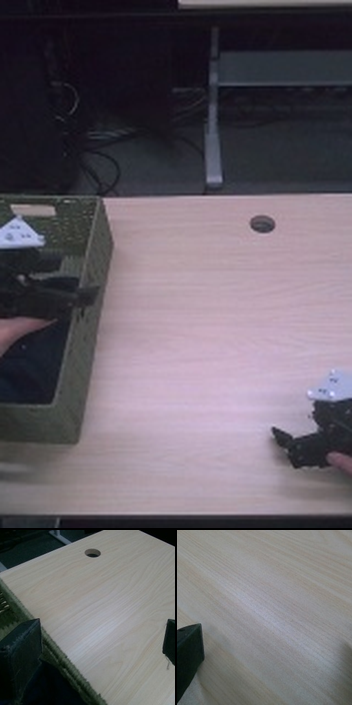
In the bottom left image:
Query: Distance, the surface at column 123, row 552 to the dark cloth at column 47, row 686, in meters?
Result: about 0.435 meters
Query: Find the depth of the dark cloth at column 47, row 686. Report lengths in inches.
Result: about 8.8 inches
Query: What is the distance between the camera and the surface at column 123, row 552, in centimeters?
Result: about 49.1 centimeters
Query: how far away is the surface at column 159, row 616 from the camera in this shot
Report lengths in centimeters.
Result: about 34.6 centimeters
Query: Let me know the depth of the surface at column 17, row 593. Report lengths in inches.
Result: about 14.4 inches
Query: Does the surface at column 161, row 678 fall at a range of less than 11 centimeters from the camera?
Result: no
